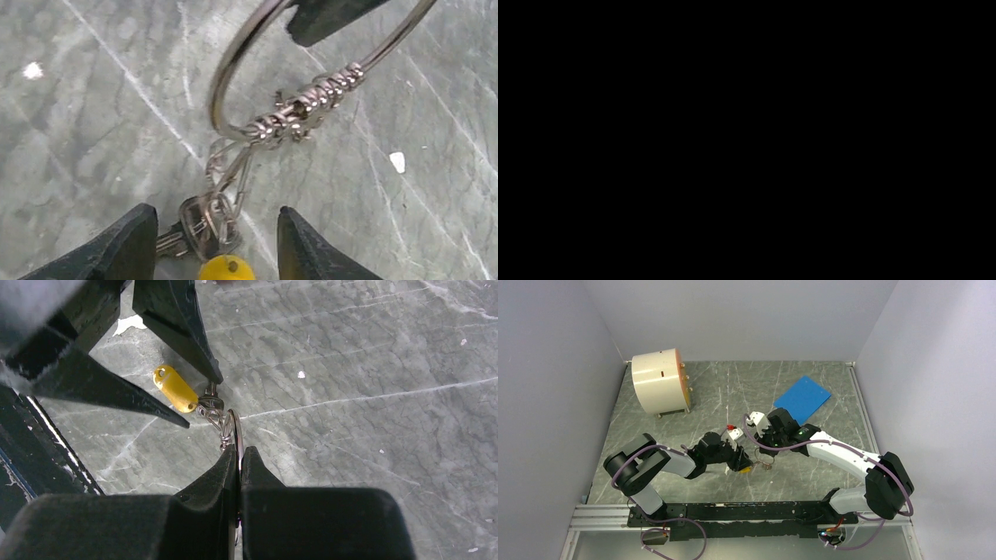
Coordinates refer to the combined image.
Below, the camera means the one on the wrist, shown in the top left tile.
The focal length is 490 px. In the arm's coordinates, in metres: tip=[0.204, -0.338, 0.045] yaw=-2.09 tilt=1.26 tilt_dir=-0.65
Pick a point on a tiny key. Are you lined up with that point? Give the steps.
Tiny key: pixel (179, 241)
Where the gripper would land if it went straight down: (188, 230)
Error right in the image ≈ -0.003 m
Error up in the image ≈ -0.004 m
Image right, in the arm's axes = (cos(yaw), sin(yaw)) = (cos(-2.09), sin(-2.09)) = (-0.496, -0.868)
Image up, in the arm's axes = (-sin(yaw), cos(yaw)) = (0.868, -0.496)
Move = error right · image right + error up · image up = -0.003 · (-0.496, -0.868) + (-0.004) · (0.868, -0.496) = (-0.002, 0.005) m
Target = tip + move = (0.204, -0.338) + (-0.002, 0.005) = (0.202, -0.333) m
Distance to move = √((-0.002)² + 0.005²) = 0.005 m
Lined up (within 0.02 m)? 0.005 < 0.02, so yes
